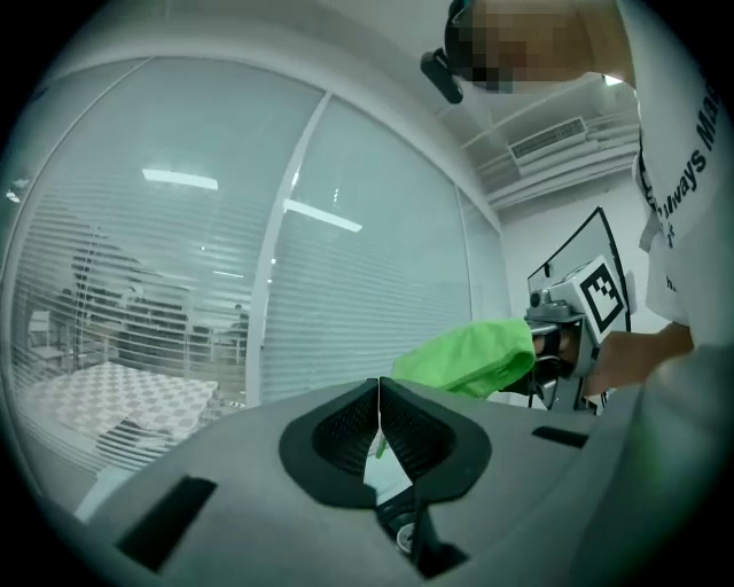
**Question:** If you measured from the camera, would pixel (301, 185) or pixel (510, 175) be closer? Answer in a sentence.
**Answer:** The nearer one is pixel (301, 185).

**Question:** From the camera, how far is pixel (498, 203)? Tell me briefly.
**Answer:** 164.0 cm or so.

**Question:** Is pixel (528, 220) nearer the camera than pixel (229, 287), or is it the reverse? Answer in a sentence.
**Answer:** Pixel (229, 287) sits closer.

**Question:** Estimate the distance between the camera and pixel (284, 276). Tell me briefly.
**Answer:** Somewhere near 43.4 cm.

